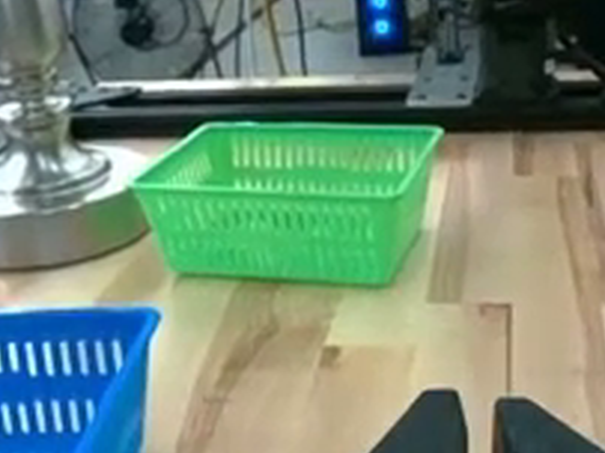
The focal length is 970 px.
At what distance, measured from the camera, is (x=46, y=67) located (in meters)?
0.58

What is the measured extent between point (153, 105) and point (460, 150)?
0.967 ft

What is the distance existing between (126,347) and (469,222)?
0.27m

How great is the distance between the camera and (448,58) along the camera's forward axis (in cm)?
88.0

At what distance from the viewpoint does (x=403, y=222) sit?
516mm

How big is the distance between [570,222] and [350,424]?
9.78 inches

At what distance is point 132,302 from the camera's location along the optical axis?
52.8 cm

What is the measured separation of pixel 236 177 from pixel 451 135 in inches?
7.84

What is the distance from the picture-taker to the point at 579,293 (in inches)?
18.99

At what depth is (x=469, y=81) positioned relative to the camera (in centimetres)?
81.7

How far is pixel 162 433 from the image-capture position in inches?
15.91

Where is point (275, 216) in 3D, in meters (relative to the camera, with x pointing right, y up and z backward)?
(-0.013, 0.005, -0.521)

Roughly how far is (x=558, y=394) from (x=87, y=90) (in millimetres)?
625

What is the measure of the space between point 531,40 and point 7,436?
49.2 cm

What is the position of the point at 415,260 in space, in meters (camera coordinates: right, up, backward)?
(0.065, -0.020, -0.544)

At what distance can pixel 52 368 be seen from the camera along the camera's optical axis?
39.1 cm

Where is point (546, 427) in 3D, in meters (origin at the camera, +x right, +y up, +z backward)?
(0.024, -0.020, -0.094)

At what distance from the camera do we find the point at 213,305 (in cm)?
51.2
